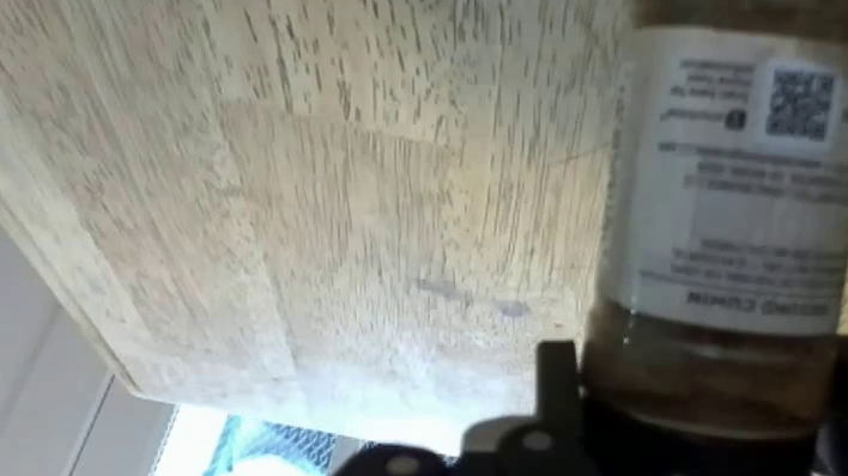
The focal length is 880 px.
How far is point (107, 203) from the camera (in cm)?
30.6
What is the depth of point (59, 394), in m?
1.78
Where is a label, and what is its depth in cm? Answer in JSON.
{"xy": [746, 107], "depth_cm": 13.0}
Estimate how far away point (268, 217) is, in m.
0.30
